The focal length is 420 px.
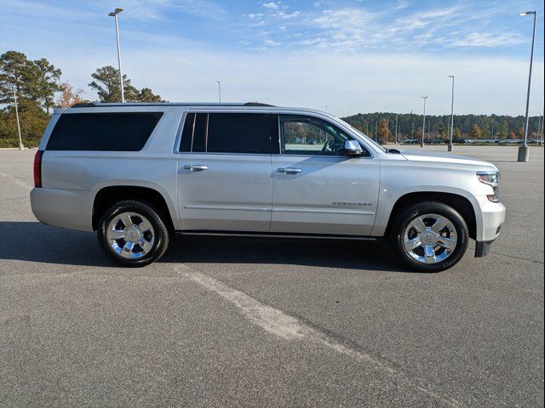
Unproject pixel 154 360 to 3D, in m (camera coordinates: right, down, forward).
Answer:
(-0.84, 1.12, 2.96)

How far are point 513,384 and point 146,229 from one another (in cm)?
400

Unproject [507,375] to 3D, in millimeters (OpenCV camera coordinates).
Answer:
(1568, 1147, 2777)

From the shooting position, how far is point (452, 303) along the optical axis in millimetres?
3980

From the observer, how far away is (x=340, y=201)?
4797 millimetres

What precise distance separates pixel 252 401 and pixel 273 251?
10.9 feet

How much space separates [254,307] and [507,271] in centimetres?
312

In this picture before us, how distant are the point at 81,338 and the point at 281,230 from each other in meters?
2.46

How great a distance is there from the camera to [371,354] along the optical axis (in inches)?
120

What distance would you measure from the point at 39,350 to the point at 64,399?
748 mm

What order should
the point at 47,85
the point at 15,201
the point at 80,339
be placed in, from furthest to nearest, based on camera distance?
1. the point at 47,85
2. the point at 15,201
3. the point at 80,339

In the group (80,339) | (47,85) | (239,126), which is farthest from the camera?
(47,85)

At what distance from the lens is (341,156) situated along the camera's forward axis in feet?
15.8

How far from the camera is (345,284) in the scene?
446 cm

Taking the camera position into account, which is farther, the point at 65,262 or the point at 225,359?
the point at 65,262

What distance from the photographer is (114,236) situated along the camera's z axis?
504 centimetres

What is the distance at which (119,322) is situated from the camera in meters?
3.56

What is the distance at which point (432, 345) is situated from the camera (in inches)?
125

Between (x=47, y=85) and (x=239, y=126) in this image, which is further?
(x=47, y=85)

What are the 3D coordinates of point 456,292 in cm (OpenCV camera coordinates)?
(187, 91, 424)

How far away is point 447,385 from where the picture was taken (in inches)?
105

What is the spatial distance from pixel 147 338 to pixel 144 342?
6cm
